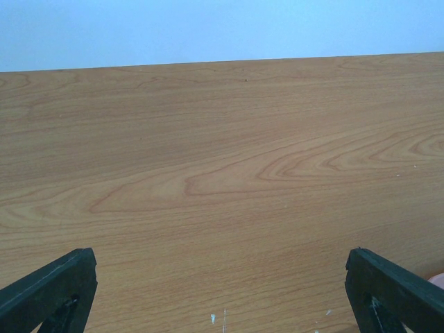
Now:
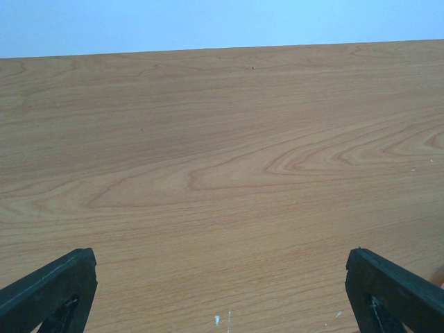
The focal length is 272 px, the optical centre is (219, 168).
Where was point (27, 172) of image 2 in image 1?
[31, 179]
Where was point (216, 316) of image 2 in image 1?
[212, 315]
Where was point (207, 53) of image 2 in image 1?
[203, 66]
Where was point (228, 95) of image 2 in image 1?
[222, 105]
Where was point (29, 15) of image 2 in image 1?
[35, 32]
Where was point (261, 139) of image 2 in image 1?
[254, 147]
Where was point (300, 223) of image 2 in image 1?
[291, 226]
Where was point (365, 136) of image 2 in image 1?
[353, 143]
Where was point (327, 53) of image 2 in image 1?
[315, 66]
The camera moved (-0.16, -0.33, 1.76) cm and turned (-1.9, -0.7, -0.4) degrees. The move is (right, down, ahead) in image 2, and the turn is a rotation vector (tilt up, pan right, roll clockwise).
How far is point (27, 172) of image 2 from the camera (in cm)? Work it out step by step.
Same point in image 1: (31, 179)
Lens distortion: small
With the camera's turn undone = (31, 179) rotated by (1.9, 0.7, 0.4) degrees = (36, 169)
Disparity in x = 36 − 27 = 9 px, too small to triangulate
Estimated depth ≈ 28.7 cm
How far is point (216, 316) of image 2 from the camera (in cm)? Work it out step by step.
Same point in image 1: (212, 315)
Lens distortion: small
With the camera's turn undone = (212, 315) rotated by (1.9, 0.7, 0.4) degrees = (214, 303)
Disparity in y = 303 − 316 = -13 px
Pixels from centre = 303 − 168 = 135 px
Depth = (focal length × move down − pixels from centre × move ahead) / disparity = (272 × (-0.33) − 135 × 1.76) / (-13) = (-89.76 − 237.6) / (-13) = -327.36 / (-13) = 25.2 cm
